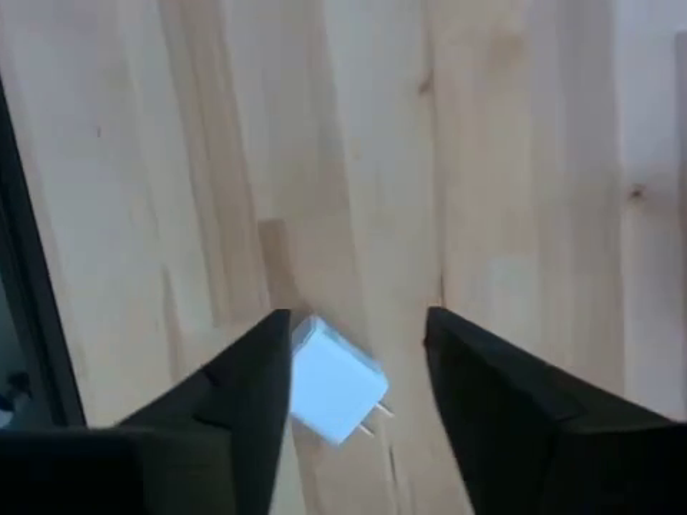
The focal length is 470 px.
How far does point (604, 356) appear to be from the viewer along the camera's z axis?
24.8cm

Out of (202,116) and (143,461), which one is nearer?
(143,461)

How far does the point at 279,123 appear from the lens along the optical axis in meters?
0.208

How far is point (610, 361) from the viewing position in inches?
9.82

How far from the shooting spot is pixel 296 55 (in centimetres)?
20.4

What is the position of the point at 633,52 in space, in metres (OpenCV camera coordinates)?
(0.136, -0.097, 0.223)

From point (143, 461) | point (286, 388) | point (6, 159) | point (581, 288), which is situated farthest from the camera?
point (581, 288)

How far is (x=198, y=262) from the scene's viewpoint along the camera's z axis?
0.703 feet

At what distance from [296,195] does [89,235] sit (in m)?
0.096

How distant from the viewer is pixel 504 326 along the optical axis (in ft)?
0.783

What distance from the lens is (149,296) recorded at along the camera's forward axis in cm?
21.4

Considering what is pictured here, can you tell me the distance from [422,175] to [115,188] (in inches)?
5.53

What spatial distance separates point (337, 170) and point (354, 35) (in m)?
0.060

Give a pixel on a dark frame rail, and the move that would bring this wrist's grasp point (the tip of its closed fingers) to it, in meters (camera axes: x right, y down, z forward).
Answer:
(5, 215), offset (-0.156, -0.036, 0.089)

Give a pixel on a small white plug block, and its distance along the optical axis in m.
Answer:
(334, 378), 0.204 m

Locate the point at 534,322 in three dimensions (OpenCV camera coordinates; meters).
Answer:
(0.097, 0.033, 0.240)

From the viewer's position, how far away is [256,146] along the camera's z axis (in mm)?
208

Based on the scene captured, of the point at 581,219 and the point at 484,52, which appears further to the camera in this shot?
the point at 581,219

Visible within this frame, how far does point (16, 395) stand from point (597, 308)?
290 mm
